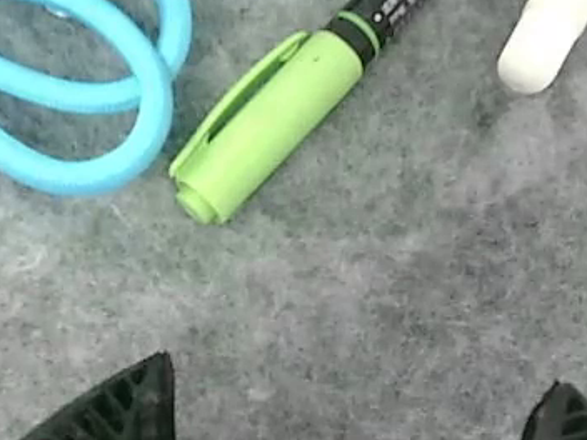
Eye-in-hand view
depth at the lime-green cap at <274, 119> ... 13.2 centimetres
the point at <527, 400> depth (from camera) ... 14.7 centimetres
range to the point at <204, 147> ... 13.1 centimetres
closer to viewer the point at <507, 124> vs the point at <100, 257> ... the point at <100, 257>
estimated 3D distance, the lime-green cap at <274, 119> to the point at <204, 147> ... 1.3 centimetres
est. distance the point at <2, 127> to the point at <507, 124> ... 9.6 centimetres
